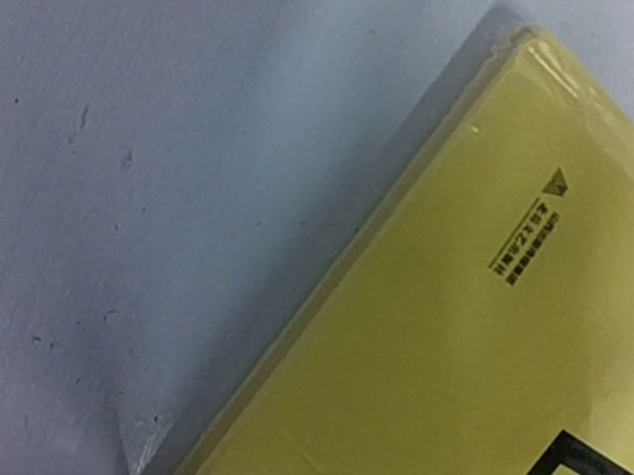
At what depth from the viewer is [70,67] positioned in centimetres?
9.0

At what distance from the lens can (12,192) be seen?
0.092 meters

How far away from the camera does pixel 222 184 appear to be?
0.098 m

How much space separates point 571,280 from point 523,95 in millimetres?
36

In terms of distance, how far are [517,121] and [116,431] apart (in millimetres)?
95

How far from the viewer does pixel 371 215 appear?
10.1cm

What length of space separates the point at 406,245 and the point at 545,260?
2.7 cm

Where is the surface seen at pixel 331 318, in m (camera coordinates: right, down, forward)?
(0.003, 0.014, 0.097)

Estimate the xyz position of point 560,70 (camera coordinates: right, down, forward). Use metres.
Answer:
(0.043, -0.030, 0.092)

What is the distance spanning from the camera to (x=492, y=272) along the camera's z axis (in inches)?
3.83

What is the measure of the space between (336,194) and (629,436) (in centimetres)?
8.4

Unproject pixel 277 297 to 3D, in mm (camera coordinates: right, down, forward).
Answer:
(-7, 11, 102)

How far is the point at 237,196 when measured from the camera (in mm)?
98

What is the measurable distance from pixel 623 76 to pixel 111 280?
4.39 inches

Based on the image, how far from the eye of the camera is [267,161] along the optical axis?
9.8cm

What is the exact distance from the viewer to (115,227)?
9.6cm

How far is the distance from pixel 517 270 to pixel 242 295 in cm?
5.0

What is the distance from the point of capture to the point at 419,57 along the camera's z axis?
0.099 meters
